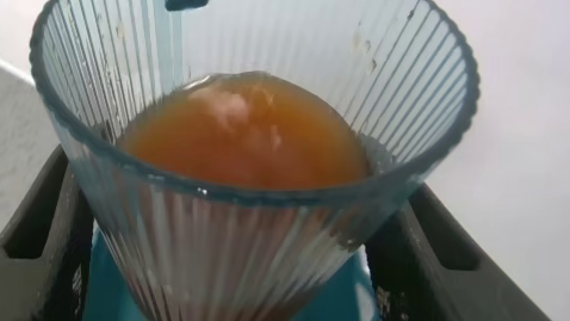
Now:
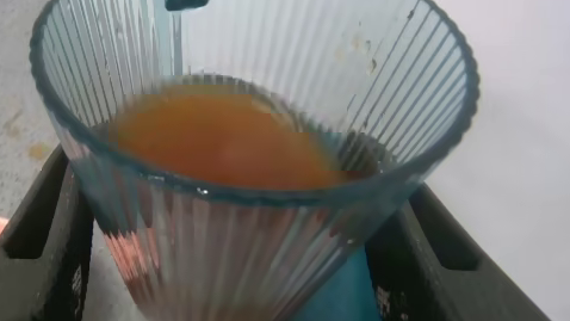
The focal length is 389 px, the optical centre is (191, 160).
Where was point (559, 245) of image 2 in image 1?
hidden
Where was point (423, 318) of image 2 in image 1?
on the gripper
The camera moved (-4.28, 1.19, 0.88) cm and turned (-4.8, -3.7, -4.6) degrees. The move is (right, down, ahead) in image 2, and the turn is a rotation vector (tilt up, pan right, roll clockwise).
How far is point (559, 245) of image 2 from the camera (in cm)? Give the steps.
Same point in image 1: hidden, so can't triangulate
Depth by eye ≈ 32.1 cm
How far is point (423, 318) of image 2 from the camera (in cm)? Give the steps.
Same point in image 1: it moves with the camera, so can't triangulate
Depth by eye ≈ 7.7 cm
